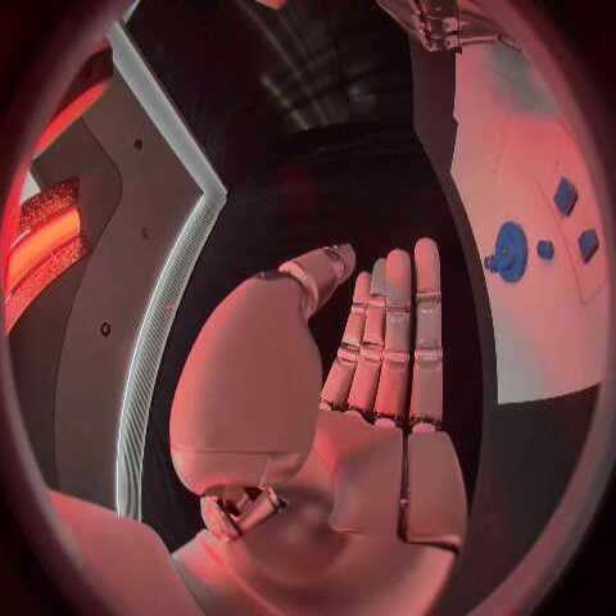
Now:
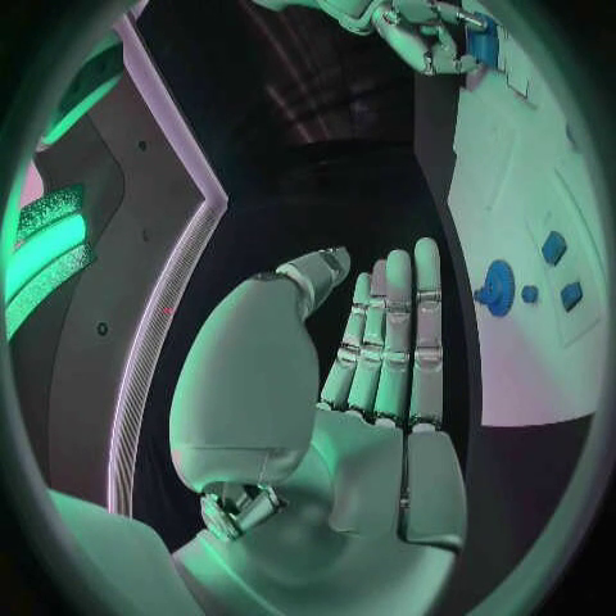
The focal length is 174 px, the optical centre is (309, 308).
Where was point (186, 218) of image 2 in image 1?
[185, 215]
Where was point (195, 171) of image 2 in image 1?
[193, 167]
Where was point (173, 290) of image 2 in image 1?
[175, 287]
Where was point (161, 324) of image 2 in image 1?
[163, 321]
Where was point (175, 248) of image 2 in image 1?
[175, 245]
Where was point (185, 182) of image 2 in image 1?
[183, 179]
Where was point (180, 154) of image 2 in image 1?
[177, 151]
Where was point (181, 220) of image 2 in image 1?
[180, 216]
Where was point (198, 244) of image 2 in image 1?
[198, 239]
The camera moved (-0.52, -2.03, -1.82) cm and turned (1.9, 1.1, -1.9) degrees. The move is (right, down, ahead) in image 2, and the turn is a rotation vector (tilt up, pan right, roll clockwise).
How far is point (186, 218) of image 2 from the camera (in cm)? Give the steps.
Match in image 1: (185, 215)
Lens distortion: too large to triangulate
Depth by eye ≈ 134.8 cm
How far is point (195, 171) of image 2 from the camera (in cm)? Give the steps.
Match in image 1: (193, 167)
Lens distortion: too large to triangulate
Depth by eye ≈ 129.2 cm
